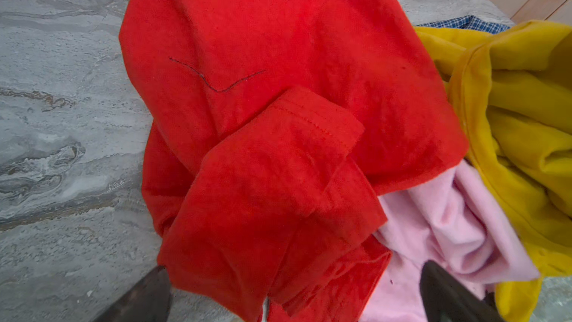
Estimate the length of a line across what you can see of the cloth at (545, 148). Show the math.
Real size ≈ 16.6 cm
Edges: (538, 21), (553, 275)
Size in the image = √((553 - 538)² + (275 - 21)²) = 254 px
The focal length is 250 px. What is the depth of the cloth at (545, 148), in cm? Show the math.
Depth = focal length · real size / size in the image = 250 · 16.6 / 254 = 16.3 cm
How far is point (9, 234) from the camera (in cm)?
19.9
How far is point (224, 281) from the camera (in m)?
0.15
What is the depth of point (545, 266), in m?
0.18
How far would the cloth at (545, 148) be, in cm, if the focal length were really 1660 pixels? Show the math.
Depth = focal length · real size / size in the image = 1660 · 16.6 / 254 = 108.5 cm
